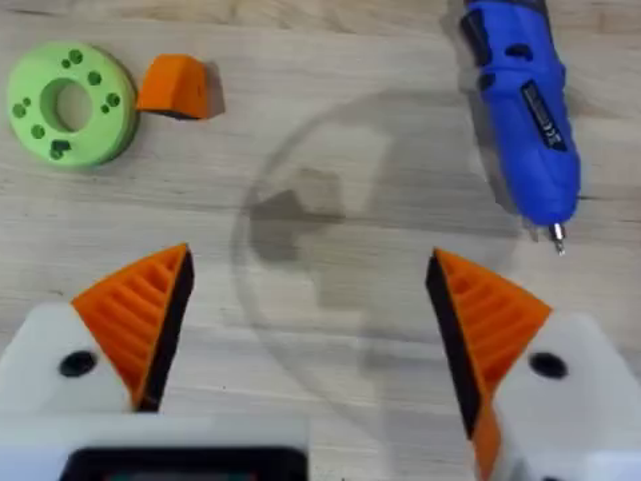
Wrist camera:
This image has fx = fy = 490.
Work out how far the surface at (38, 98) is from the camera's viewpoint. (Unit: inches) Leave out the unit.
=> 13.2
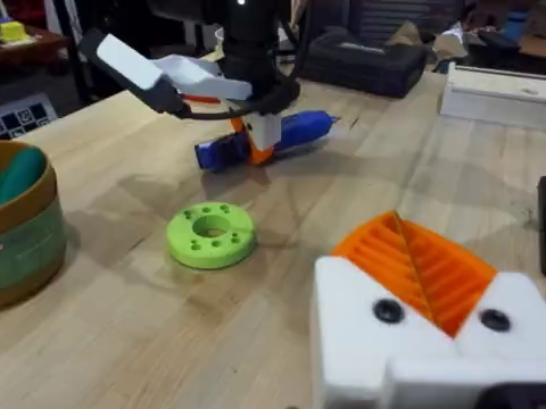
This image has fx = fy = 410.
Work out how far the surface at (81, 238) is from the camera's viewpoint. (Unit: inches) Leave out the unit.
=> 17.4
